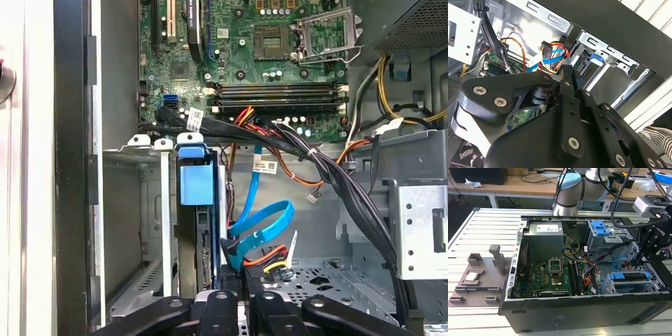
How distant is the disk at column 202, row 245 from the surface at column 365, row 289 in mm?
172 millimeters
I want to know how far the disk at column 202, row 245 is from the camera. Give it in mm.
189 millimeters
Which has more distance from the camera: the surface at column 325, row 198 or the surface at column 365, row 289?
The surface at column 325, row 198
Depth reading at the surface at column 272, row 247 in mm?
340 millimeters
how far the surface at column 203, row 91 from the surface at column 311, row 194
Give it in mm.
179 millimeters
